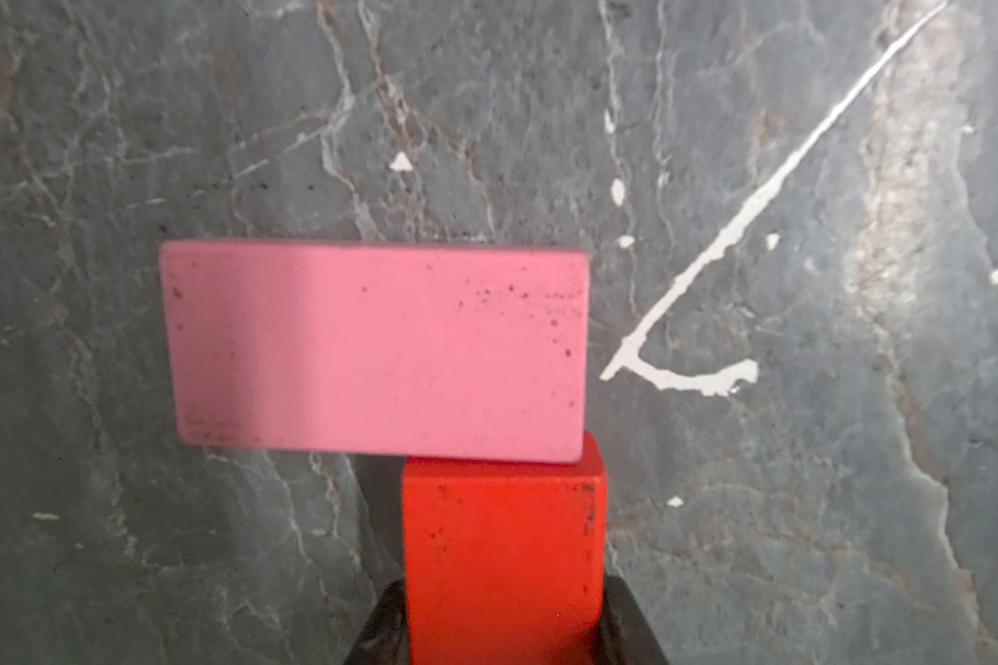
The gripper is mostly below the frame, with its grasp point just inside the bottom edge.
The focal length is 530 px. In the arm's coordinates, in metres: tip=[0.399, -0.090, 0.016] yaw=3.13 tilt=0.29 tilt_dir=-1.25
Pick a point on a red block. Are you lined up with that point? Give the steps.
Red block: at (501, 526)
Going straight down, the gripper lands at: (507, 621)
Error right in the image: about 0.001 m
Error up in the image: about 0.027 m
Image right, in the arm's axes = (cos(yaw), sin(yaw)) = (cos(3.13), sin(3.13)) = (-1.000, 0.012)
Image up, in the arm's axes = (-sin(yaw), cos(yaw)) = (-0.012, -1.000)
Move = error right * image right + error up * image up = 0.001 * (-1.000, 0.012) + 0.027 * (-0.012, -1.000) = (-0.001, -0.027) m
Goal = tip + move = (0.399, -0.090) + (-0.001, -0.027) = (0.398, -0.117) m
Length of the move = sqrt((-0.001)^2 + (-0.027)^2) = 0.027 m
Lined up (within 0.02 m)? 0.027 >= 0.02, so no
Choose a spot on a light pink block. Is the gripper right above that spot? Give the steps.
Light pink block: at (377, 347)
Going straight down, the gripper lands at: (507, 621)
Error right in the image: about -0.017 m
Error up in the image: about 0.050 m
Image right, in the arm's axes = (cos(yaw), sin(yaw)) = (cos(3.13), sin(3.13)) = (-1.000, 0.012)
Image up, in the arm's axes = (-sin(yaw), cos(yaw)) = (-0.012, -1.000)
Move = error right * image right + error up * image up = -0.017 * (-1.000, 0.012) + 0.050 * (-0.012, -1.000) = (0.016, -0.050) m
Goal = tip + move = (0.399, -0.090) + (0.016, -0.050) = (0.415, -0.140) m
Length of the move = sqrt(0.016^2 + (-0.050)^2) = 0.052 m
Lined up (within 0.02 m)? 0.052 >= 0.02, so no
